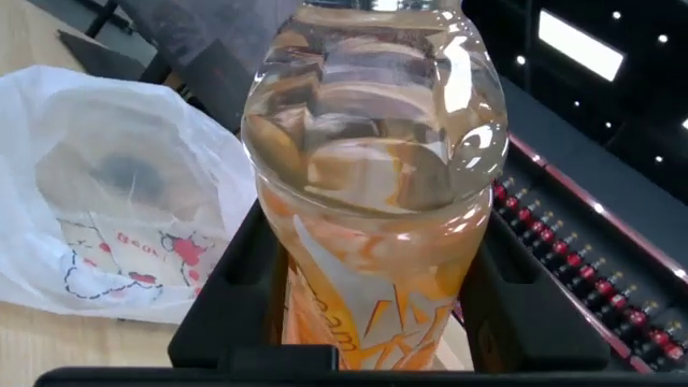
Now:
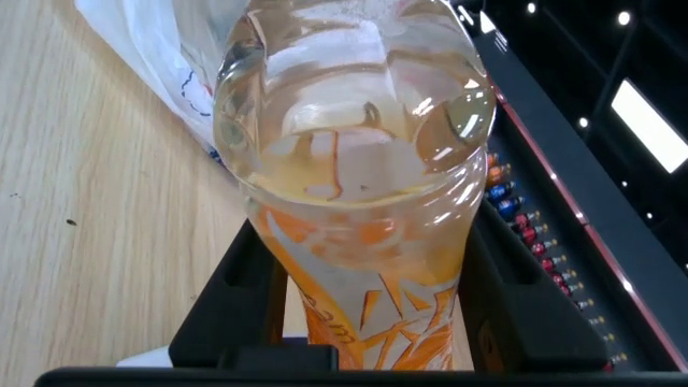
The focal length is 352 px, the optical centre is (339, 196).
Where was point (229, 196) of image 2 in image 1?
[148, 351]
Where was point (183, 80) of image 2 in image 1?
[64, 271]
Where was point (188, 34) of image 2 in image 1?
[69, 204]
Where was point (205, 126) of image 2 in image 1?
[98, 307]
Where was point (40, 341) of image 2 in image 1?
out of view
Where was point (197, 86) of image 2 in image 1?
[80, 270]
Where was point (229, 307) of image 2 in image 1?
on the gripper
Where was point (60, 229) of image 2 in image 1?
out of view
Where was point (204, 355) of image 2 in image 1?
on the gripper
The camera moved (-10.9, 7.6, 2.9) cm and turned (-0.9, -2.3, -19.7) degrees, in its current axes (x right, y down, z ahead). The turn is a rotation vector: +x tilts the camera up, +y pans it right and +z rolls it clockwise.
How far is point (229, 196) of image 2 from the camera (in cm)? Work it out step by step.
In image 1: (148, 351)
Lens distortion: small
With the camera's turn undone = (148, 351) rotated by (0.9, 2.3, 19.7) degrees = (128, 272)
Parallax in x = 128 − 229 = -101 px
Pixels from centre = 128 − 339 = -211 px
Depth = (focal length × move right − pixels from centre × move ahead) / parallax = (352 × (-10.9) − (-211) × 2.9) / (-101) = (-3836.8 − (-611.9)) / (-101) = -3224.9 / (-101) = 31.9 cm
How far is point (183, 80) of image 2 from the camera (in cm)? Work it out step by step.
In image 1: (64, 271)
Lens distortion: small
With the camera's turn undone = (64, 271) rotated by (0.9, 2.3, 19.7) degrees = (78, 172)
Parallax in x = 78 − 183 = -105 px
Pixels from centre = 78 − 339 = -261 px
Depth = (focal length × move right − pixels from centre × move ahead) / parallax = (352 × (-10.9) − (-261) × 2.9) / (-105) = (-3836.8 − (-756.9)) / (-105) = -3079.9 / (-105) = 29.3 cm
